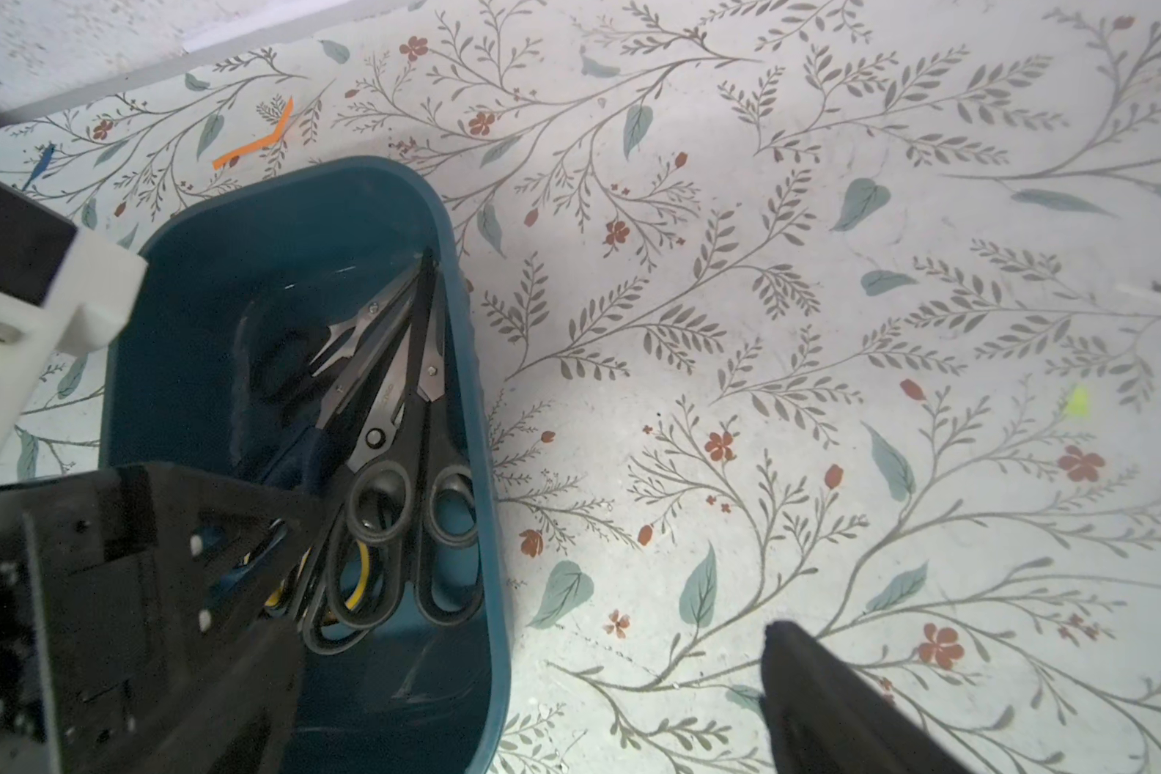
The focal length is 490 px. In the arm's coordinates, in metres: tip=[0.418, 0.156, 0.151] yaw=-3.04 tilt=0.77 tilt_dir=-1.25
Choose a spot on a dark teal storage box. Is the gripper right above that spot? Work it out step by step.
Dark teal storage box: pixel (402, 712)
Spot straight below the gripper: (587, 583)
Offset right in the picture ≈ -0.086 m
Offset up in the picture ≈ -0.055 m
Picture right, in the arm's axes = (cos(yaw), sin(yaw)) = (cos(-3.04), sin(-3.04)) = (-0.995, -0.101)
Picture up, in the arm's axes = (-sin(yaw), cos(yaw)) = (0.101, -0.995)
Move = offset right × picture right + offset up × picture up = -0.086 × (-0.995, -0.101) + (-0.055) × (0.101, -0.995) = (0.080, 0.063) m
Target = tip + move = (0.418, 0.156) + (0.080, 0.063) = (0.498, 0.219) m
Length of the move = √(0.080² + 0.063²) = 0.102 m
Lined up (within 0.02 m)? 0.102 ≥ 0.02, so no
